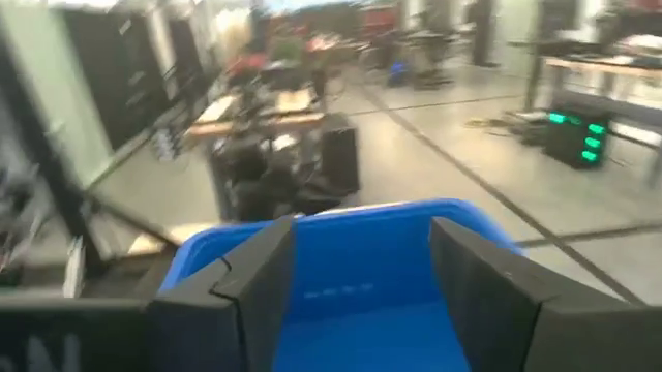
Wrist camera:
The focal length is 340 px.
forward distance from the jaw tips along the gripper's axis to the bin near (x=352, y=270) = 36.0 cm.
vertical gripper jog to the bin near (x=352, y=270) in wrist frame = Down: 26.2 cm.
